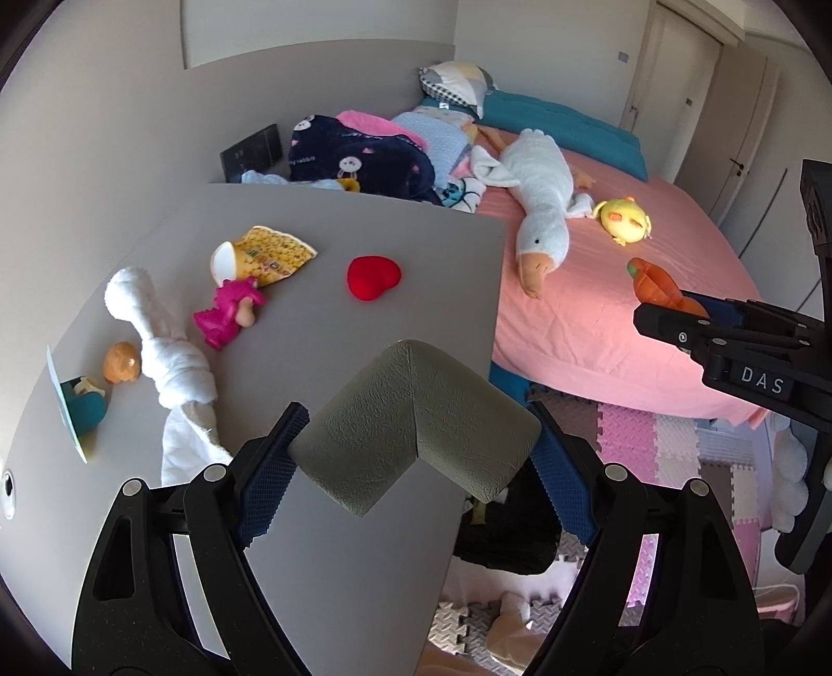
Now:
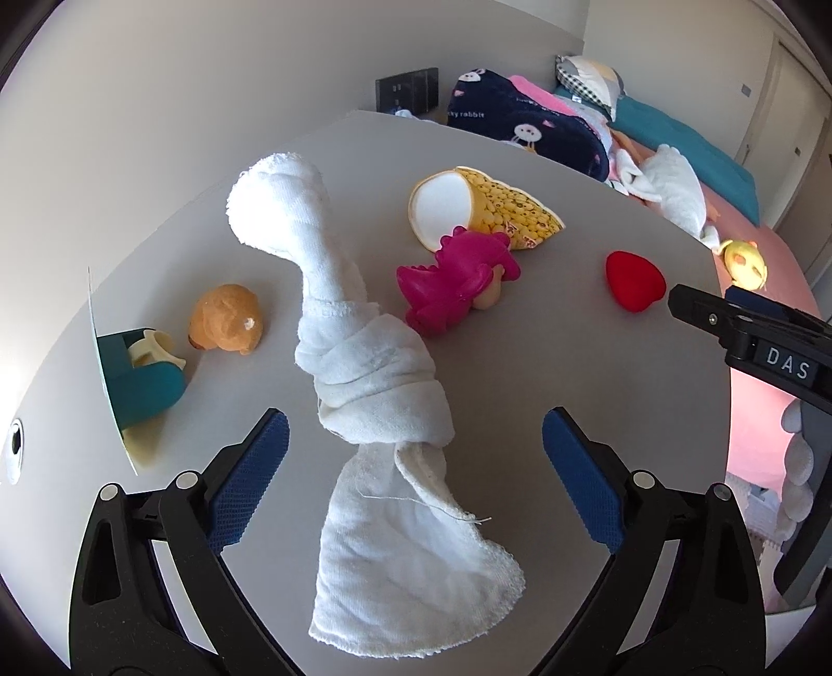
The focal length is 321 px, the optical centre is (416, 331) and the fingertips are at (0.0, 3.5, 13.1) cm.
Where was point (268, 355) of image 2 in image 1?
[145, 379]
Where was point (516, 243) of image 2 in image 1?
[272, 277]
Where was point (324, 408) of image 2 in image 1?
[158, 394]
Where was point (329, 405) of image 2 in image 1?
[158, 391]
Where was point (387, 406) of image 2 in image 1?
[175, 384]
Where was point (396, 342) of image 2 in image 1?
[181, 354]
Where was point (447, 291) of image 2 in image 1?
[219, 321]
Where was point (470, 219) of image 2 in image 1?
[236, 272]
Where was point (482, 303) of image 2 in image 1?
[243, 323]
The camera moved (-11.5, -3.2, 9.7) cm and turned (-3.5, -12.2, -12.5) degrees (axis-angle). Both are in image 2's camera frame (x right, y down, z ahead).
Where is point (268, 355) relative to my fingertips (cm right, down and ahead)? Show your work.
In image 1: (145, 379)
Lens distortion: too large to triangulate
Depth ≈ 15.5 cm
Right of the camera ≈ -7.8 cm
Down from the camera ≈ 1.3 cm
Offset = (right, down, depth) - fingertips = (-7.8, 1.3, 15.5) - (0.0, 3.5, 13.1) = (-7.8, -2.2, 2.4) cm
Between the fingers? no
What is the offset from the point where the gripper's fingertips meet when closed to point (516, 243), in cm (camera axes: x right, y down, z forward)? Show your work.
In image 1: (272, 277)
Lens distortion: too large to triangulate
Depth ≈ 19.0 cm
Right of the camera ≈ 6.3 cm
Down from the camera ≈ -5.5 cm
Offset = (right, down, depth) - fingertips = (6.3, -5.5, 19.0) - (0.0, 3.5, 13.1) = (6.3, -9.0, 5.9) cm
Between the fingers? no
